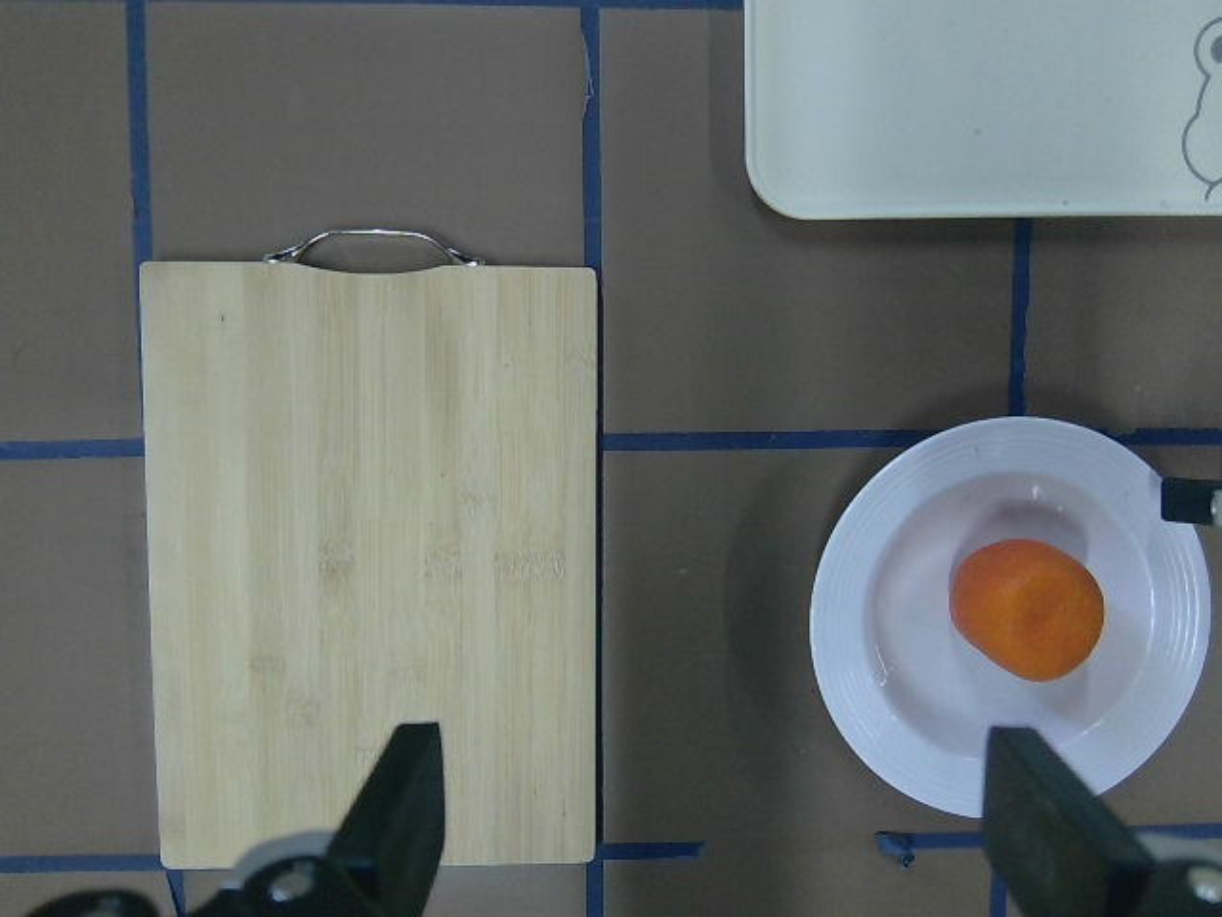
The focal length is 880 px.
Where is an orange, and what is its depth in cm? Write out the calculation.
Location: (1024, 600)
Edge pixels: (991, 659), (1062, 553)
Span in the image = √((1062 - 991)² + (659 - 553)²) = 128 px
True span ≈ 6.6 cm
Distance from the camera = focal length · true span / span in the image = 880 · 6.6 / 128 = 45.4 cm
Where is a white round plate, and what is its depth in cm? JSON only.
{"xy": [913, 696], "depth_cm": 50.3}
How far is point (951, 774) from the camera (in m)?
0.50
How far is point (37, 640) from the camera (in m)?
0.49
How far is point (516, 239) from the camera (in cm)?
48.4
